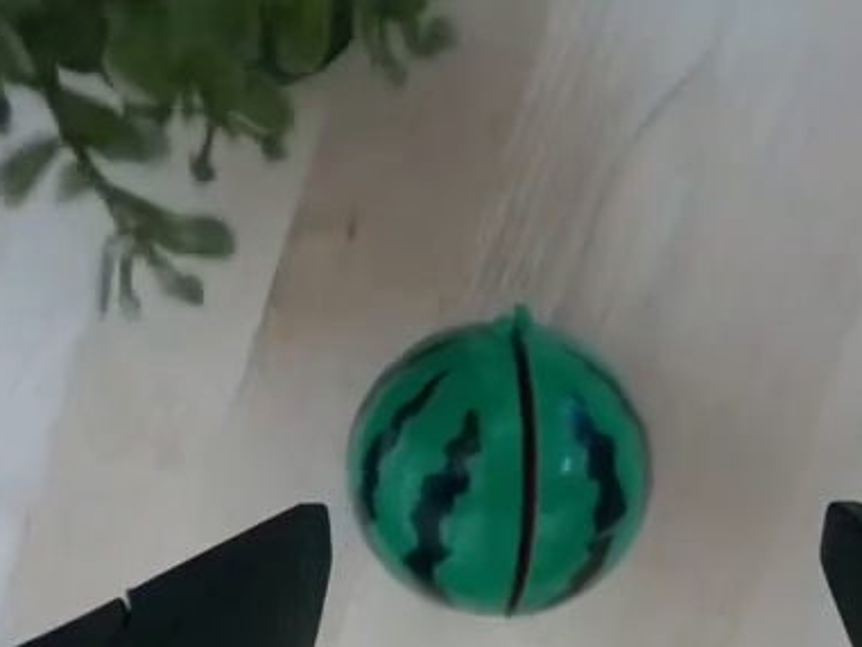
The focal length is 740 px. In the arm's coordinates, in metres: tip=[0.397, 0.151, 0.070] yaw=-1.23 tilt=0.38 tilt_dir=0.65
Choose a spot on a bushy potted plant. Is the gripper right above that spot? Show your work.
Bushy potted plant: at (207, 78)
Where the gripper would land: (588, 521)
Gap right in the picture ≈ -0.042 m
Gap up in the picture ≈ 0.057 m
Picture right, in the arm's axes = (cos(yaw), sin(yaw)) = (cos(-1.23), sin(-1.23)) = (0.334, -0.942)
Picture up, in the arm's axes = (-sin(yaw), cos(yaw)) = (0.942, 0.334)
Move = gap right × picture right + gap up × picture up = -0.042 × (0.334, -0.942) + 0.057 × (0.942, 0.334) = (0.040, 0.059) m
Goal = tip + move = (0.397, 0.151) + (0.040, 0.059) = (0.437, 0.210) m
Length of the move = √(0.040² + 0.059²) = 0.071 m
Lined up (within 0.02 m)? 0.071 ≥ 0.02, so no
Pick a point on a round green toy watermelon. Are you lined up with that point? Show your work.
Round green toy watermelon: at (498, 440)
Where the gripper would land: (588, 521)
Gap right in the picture ≈ -0.016 m
Gap up in the picture ≈ 0.015 m
Picture right, in the arm's axes = (cos(yaw), sin(yaw)) = (cos(-1.23), sin(-1.23)) = (0.334, -0.942)
Picture up, in the arm's axes = (-sin(yaw), cos(yaw)) = (0.942, 0.334)
Move = gap right × picture right + gap up × picture up = -0.016 × (0.334, -0.942) + 0.015 × (0.942, 0.334) = (0.009, 0.020) m
Goal = tip + move = (0.397, 0.151) + (0.009, 0.020) = (0.406, 0.171) m
Length of the move = √(0.009² + 0.020²) = 0.022 m
Lined up (within 0.02 m)? 0.022 ≥ 0.02, so no
